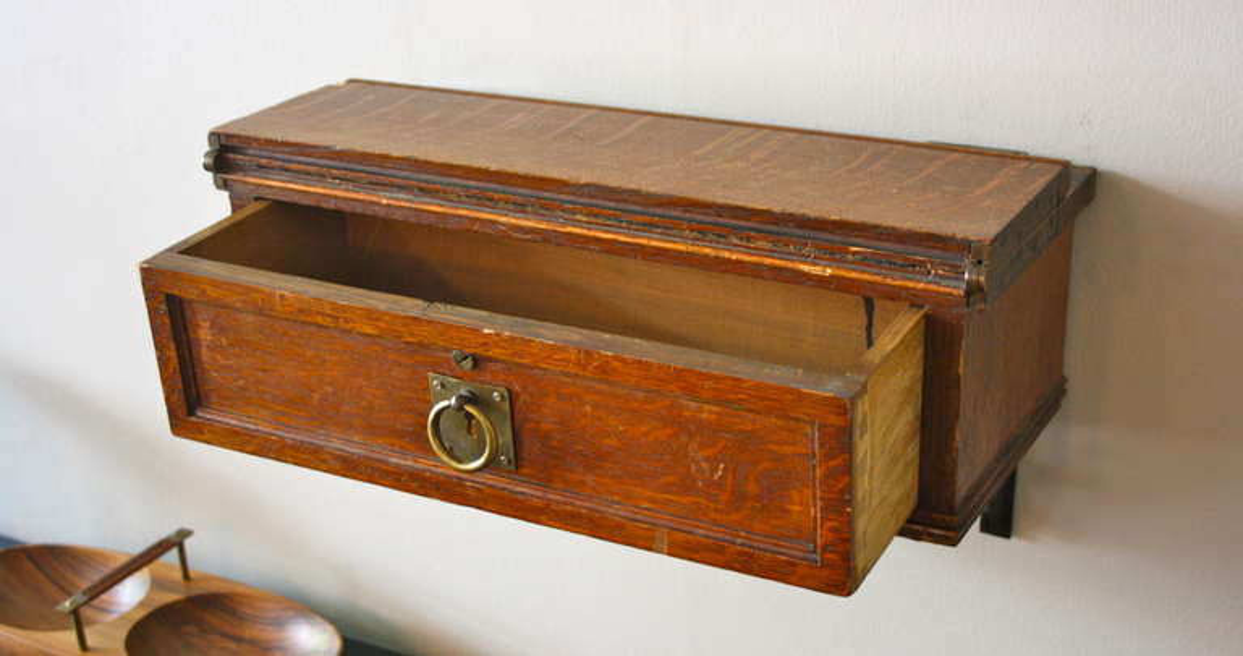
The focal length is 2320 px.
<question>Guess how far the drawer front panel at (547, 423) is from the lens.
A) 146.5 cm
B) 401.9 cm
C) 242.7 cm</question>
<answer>A</answer>
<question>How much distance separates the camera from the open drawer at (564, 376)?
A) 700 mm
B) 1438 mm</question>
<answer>B</answer>
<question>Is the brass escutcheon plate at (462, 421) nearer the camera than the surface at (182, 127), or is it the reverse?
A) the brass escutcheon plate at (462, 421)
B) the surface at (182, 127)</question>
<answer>A</answer>
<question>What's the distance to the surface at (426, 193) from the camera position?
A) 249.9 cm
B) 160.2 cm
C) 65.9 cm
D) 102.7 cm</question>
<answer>B</answer>
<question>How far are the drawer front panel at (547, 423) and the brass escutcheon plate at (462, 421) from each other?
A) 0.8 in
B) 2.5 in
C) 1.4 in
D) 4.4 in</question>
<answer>B</answer>
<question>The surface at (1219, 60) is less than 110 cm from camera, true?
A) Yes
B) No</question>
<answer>B</answer>
